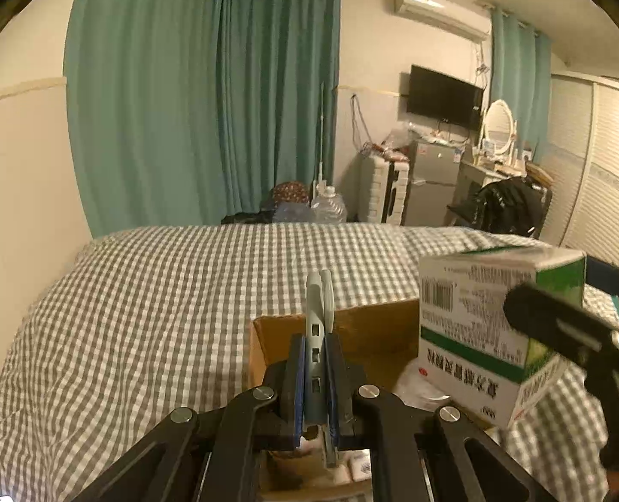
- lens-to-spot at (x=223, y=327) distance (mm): 380
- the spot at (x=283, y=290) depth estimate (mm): 446
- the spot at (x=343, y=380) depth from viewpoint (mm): 79
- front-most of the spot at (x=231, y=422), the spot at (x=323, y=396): spot at (x=231, y=422)
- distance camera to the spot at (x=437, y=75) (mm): 1604
